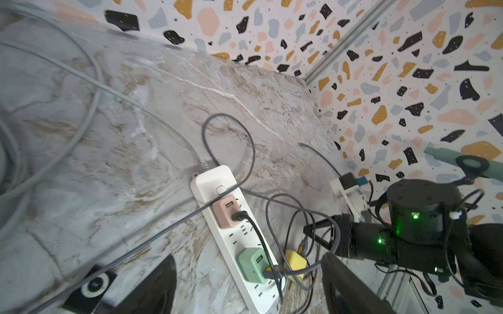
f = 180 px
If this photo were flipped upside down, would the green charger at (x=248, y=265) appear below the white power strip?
No
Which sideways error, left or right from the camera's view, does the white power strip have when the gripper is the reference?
Left
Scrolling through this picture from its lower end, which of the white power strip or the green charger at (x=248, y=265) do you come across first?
The green charger
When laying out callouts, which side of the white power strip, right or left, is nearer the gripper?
Right
